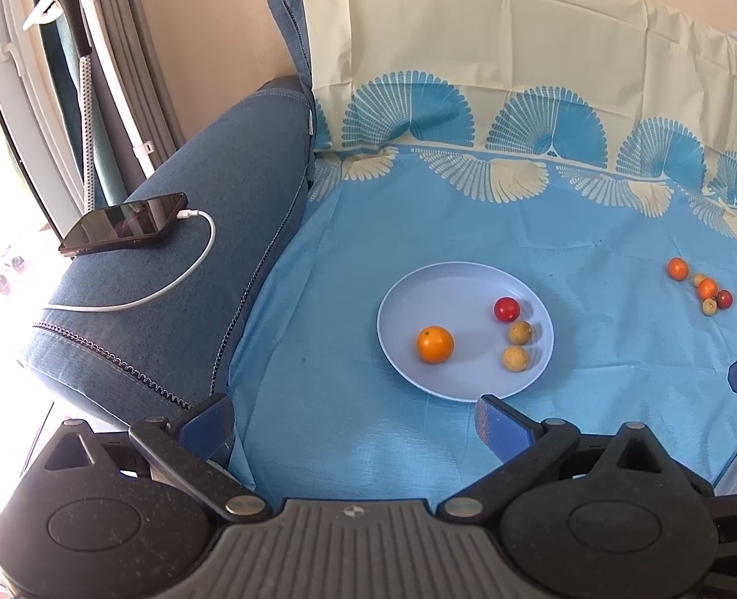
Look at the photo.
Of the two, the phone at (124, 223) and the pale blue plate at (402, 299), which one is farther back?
The farther one is the pale blue plate.
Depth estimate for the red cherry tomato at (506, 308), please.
It's 0.390 meters away.
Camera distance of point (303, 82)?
It's roughly 0.659 meters from the lens.
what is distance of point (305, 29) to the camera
I'd estimate 0.584 meters.
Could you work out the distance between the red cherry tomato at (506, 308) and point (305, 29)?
It comes to 0.638 meters.
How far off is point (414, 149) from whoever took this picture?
The camera is 0.639 meters from point (414, 149).
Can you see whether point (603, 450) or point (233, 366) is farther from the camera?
Farther: point (233, 366)
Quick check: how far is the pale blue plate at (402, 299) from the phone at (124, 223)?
Approximately 0.318 meters.
